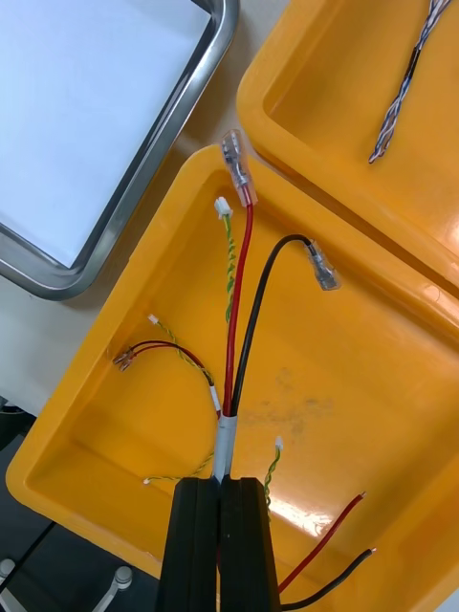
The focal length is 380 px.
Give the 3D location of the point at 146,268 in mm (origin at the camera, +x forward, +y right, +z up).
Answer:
(238, -47, 24)

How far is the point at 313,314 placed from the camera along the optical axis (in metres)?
0.308

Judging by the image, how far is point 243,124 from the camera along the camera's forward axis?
214mm

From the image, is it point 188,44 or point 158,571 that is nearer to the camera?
point 188,44

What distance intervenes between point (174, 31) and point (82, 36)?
6.5 cm

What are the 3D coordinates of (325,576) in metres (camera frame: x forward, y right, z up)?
(0.372, 0.104, -0.270)

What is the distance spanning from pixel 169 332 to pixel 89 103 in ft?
0.602

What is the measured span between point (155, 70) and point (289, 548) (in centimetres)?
43.4

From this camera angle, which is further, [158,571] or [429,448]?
[429,448]

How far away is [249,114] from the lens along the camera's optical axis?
0.213m

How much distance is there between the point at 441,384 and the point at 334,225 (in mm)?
190

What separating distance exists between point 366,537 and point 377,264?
286 millimetres

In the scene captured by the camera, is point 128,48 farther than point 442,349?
No

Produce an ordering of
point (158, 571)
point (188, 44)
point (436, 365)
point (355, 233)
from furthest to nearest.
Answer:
point (436, 365), point (158, 571), point (188, 44), point (355, 233)

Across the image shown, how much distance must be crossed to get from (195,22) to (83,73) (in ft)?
0.285

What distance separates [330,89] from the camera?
26.5cm

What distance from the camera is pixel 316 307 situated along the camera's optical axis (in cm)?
30.6

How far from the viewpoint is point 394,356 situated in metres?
0.314

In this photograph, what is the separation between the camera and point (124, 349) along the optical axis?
319 mm

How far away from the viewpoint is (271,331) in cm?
31.3

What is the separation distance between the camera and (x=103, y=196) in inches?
11.44

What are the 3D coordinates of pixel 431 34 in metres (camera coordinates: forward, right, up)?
(0.253, 0.142, 0.183)

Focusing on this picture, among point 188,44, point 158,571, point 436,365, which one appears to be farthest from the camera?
point 436,365
